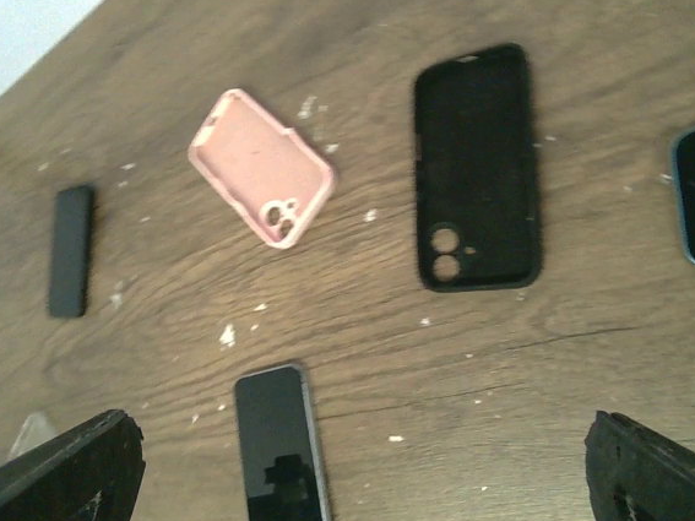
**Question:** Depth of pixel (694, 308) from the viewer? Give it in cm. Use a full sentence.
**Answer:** From where the picture was taken, pixel (694, 308) is about 23.3 centimeters away.

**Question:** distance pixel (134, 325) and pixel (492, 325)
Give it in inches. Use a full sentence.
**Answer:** The actual distance between pixel (134, 325) and pixel (492, 325) is close to 13.7 inches.

